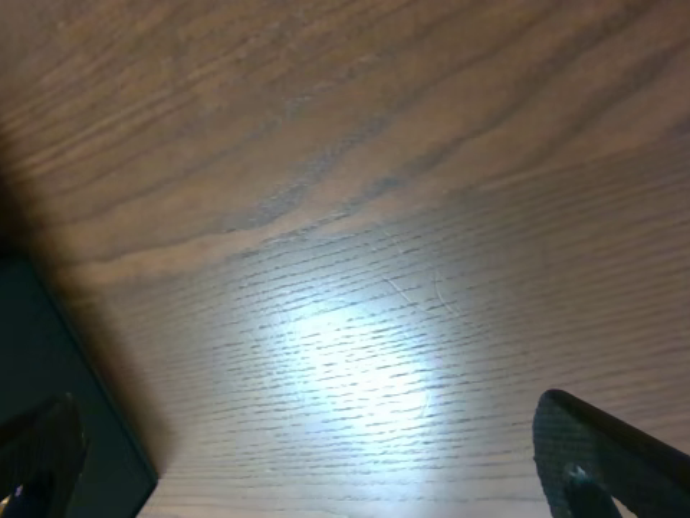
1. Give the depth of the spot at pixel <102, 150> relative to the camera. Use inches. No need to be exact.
Approx. 9 in.
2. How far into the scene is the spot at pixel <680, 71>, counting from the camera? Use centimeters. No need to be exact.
Approx. 17 cm.
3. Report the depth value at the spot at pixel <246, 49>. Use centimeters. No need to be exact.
Approx. 20 cm.
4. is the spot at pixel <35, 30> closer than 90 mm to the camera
Nope.
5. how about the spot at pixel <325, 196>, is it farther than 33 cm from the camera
Nope.
